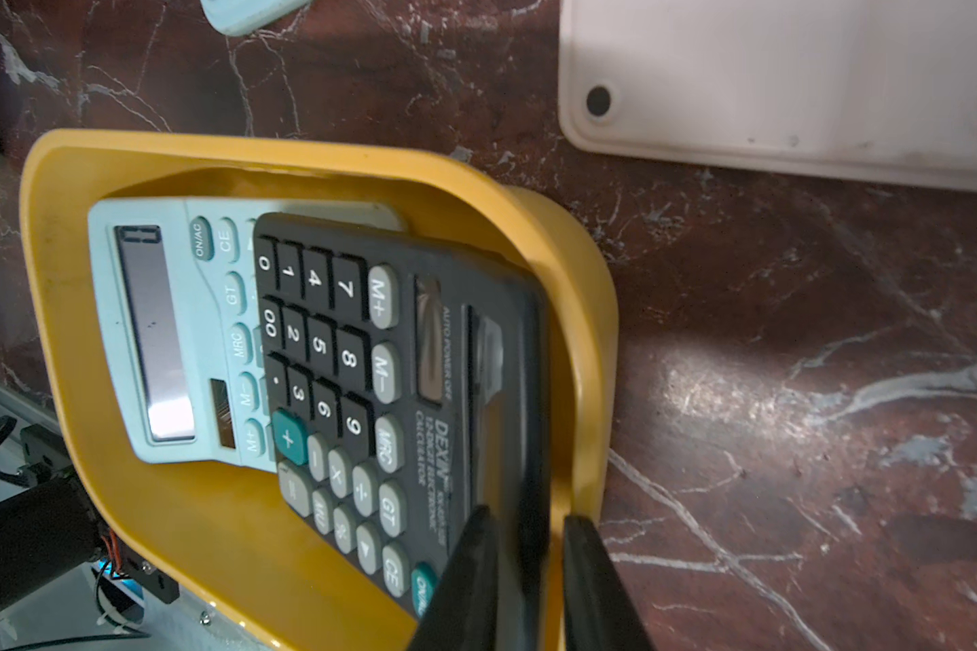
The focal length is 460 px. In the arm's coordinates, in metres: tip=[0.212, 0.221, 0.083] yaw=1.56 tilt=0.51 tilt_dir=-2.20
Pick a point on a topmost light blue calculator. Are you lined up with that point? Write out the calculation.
Topmost light blue calculator: pixel (169, 248)
Spot straight below the gripper: (530, 540)
Gap right in the image ≈ -0.185 m
Gap up in the image ≈ 0.043 m
Image right, in the arm's axes = (cos(yaw), sin(yaw)) = (cos(1.56), sin(1.56)) = (0.011, 1.000)
Image up, in the arm's axes = (-sin(yaw), cos(yaw)) = (-1.000, 0.011)
Move = gap right × image right + gap up × image up = -0.185 × (0.011, 1.000) + 0.043 × (-1.000, 0.011) = (-0.045, -0.185) m
Goal = tip + move = (0.212, 0.221) + (-0.045, -0.185) = (0.167, 0.036) m
Distance to move = √((-0.045)² + (-0.185)²) = 0.190 m
Lined up (within 0.02 m)? 0.190 ≥ 0.02, so no
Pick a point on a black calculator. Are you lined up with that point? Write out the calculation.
Black calculator: pixel (404, 324)
Spot straight below the gripper: (530, 540)
Gap right in the image ≈ -0.045 m
Gap up in the image ≈ 0.034 m
Image right, in the arm's axes = (cos(yaw), sin(yaw)) = (cos(1.56), sin(1.56)) = (0.011, 1.000)
Image up, in the arm's axes = (-sin(yaw), cos(yaw)) = (-1.000, 0.011)
Move = gap right × image right + gap up × image up = -0.045 × (0.011, 1.000) + 0.034 × (-1.000, 0.011) = (-0.034, -0.045) m
Goal = tip + move = (0.212, 0.221) + (-0.034, -0.045) = (0.178, 0.176) m
Distance to move = √((-0.034)² + (-0.045)²) = 0.056 m
Lined up (within 0.02 m)? 0.056 ≥ 0.02, so no
